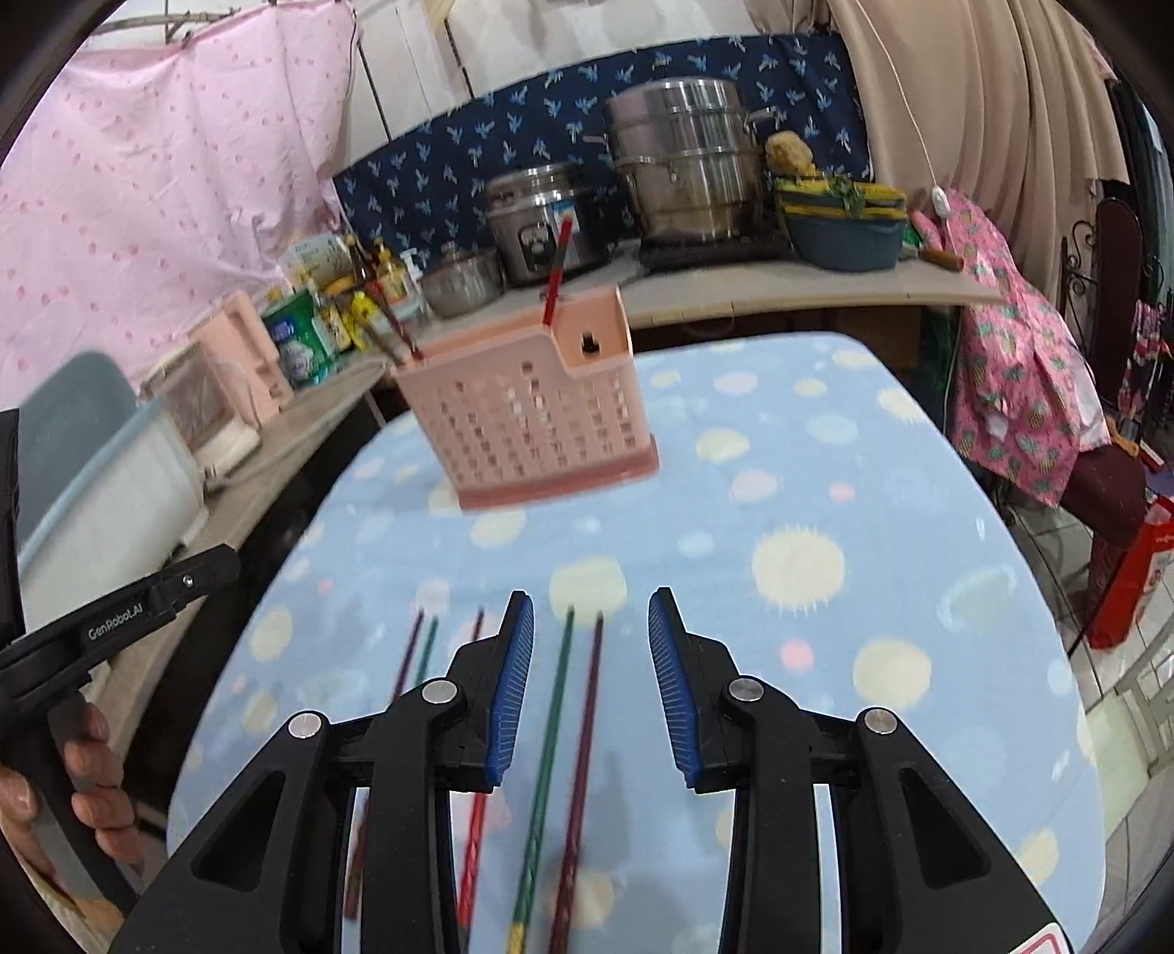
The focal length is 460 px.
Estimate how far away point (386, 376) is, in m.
0.719
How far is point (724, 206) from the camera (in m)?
0.664
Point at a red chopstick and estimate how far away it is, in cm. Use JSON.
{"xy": [580, 793], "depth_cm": 19.8}
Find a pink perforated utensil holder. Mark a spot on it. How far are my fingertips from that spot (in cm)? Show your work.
Where the fingertips would meet: pixel (593, 618), depth ~ 12.9 cm
Pink perforated utensil holder: pixel (523, 409), depth ~ 34.2 cm
Ahead = object depth - fingertip depth = 34.2 - 12.9 = 21.3 cm
Right of the fingertips ~ -5.2 cm
Down from the fingertips ~ -10.1 cm
Total distance = sqrt(ahead**2 + right**2 + down**2) = sqrt(21.3**2 + (-5.2)**2 + (-10.1)**2) = 24.1 cm
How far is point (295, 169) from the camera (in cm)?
77.8
